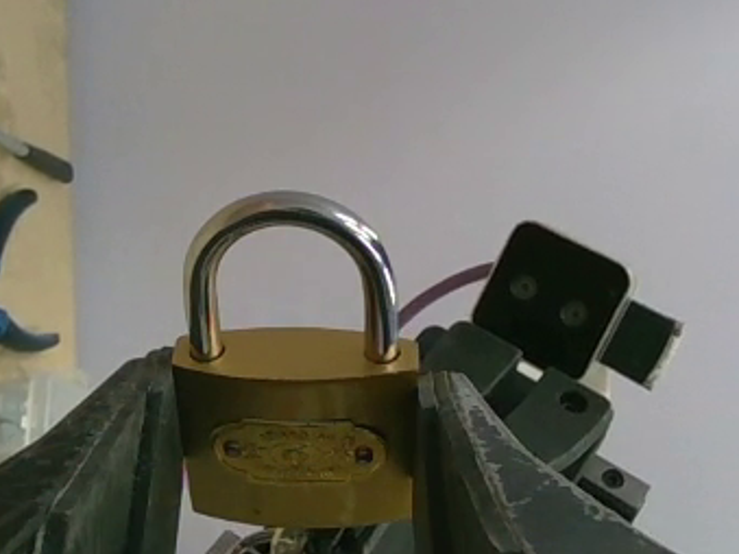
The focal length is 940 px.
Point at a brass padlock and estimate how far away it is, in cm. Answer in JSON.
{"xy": [295, 395], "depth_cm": 13.1}
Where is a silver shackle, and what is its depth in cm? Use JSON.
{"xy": [282, 206], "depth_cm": 12.7}
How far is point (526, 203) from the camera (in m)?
0.775
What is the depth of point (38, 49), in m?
0.737
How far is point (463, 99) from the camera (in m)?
0.801
